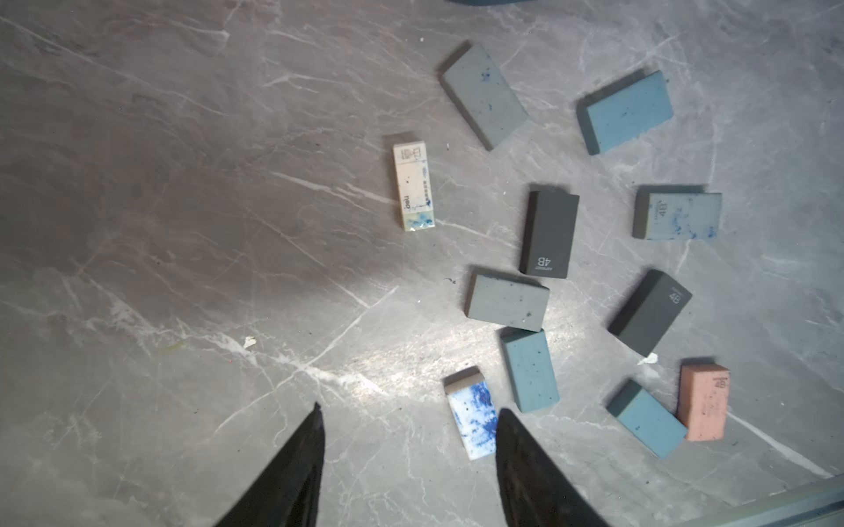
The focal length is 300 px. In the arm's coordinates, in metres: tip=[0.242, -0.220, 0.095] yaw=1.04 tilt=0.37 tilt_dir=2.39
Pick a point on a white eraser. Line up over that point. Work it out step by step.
White eraser: at (411, 156)
Where the gripper would land: (401, 332)
Offset right in the image ≈ 0.006 m
Offset up in the image ≈ 0.093 m
Image right, in the arm's axes = (cos(yaw), sin(yaw)) = (cos(1.04), sin(1.04)) = (0.506, 0.862)
Image up, in the arm's axes = (-sin(yaw), cos(yaw)) = (-0.862, 0.506)
Move = offset right * image right + offset up * image up = 0.006 * (0.506, 0.862) + 0.093 * (-0.862, 0.506) = (-0.077, 0.052) m
Target = tip + move = (0.242, -0.220) + (-0.077, 0.052) = (0.165, -0.168) m
Length of the move = sqrt((-0.077)^2 + 0.052^2) = 0.093 m
Lined up already (within 0.02 m)? 0.093 >= 0.02, so no
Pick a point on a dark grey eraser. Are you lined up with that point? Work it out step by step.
Dark grey eraser: at (552, 205)
Where the gripper would land: (401, 332)
Offset right in the image ≈ 0.083 m
Offset up in the image ≈ 0.070 m
Image right, in the arm's axes = (cos(yaw), sin(yaw)) = (cos(1.04), sin(1.04)) = (0.506, 0.862)
Image up, in the arm's axes = (-sin(yaw), cos(yaw)) = (-0.862, 0.506)
Move = offset right * image right + offset up * image up = 0.083 * (0.506, 0.862) + 0.070 * (-0.862, 0.506) = (-0.018, 0.107) m
Target = tip + move = (0.242, -0.220) + (-0.018, 0.107) = (0.224, -0.113) m
Length of the move = sqrt((-0.018)^2 + 0.107^2) = 0.109 m
Lined up (within 0.02 m)? 0.109 >= 0.02, so no
